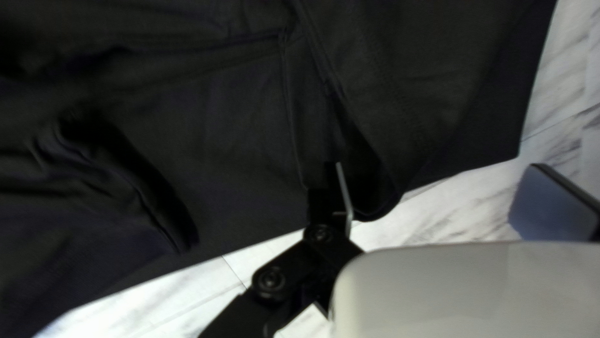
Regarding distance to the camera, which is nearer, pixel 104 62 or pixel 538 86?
pixel 104 62

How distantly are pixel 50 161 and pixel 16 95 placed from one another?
0.118ft

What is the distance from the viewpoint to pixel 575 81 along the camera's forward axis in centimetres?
24.8

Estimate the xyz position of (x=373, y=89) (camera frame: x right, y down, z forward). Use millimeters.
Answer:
(44, -43, 173)

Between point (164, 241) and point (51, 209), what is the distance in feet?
0.210

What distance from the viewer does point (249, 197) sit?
0.731 ft

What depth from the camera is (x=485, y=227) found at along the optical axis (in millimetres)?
299

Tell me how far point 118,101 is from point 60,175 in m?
0.049

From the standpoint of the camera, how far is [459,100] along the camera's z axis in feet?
0.597

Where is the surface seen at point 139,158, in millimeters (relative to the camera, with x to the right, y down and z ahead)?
(-88, -7, 192)

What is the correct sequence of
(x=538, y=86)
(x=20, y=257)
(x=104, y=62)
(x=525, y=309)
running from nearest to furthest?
(x=525, y=309) → (x=104, y=62) → (x=20, y=257) → (x=538, y=86)

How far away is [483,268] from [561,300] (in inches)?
0.56

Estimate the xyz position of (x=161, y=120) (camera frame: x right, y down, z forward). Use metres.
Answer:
(-0.073, -0.028, 0.186)

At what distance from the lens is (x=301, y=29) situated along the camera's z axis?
0.181 m

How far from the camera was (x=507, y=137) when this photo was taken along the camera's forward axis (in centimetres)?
23.9

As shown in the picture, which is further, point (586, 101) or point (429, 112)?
point (586, 101)

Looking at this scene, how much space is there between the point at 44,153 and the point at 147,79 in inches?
2.46

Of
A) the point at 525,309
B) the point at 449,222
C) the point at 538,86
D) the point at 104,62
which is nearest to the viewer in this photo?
the point at 525,309

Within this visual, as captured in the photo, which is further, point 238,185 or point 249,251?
point 249,251

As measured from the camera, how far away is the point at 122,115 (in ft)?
0.588

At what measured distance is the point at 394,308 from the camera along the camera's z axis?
0.067 metres

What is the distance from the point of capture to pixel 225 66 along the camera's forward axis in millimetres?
181
